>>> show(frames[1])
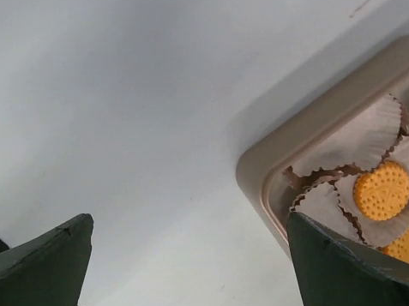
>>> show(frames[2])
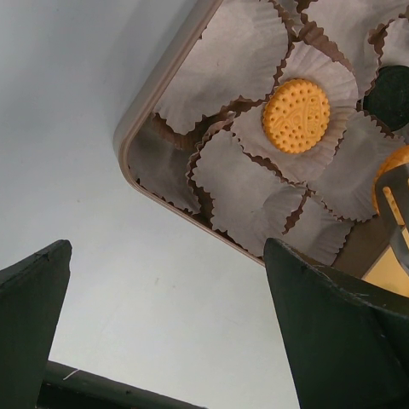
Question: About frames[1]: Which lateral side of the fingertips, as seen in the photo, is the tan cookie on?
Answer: right

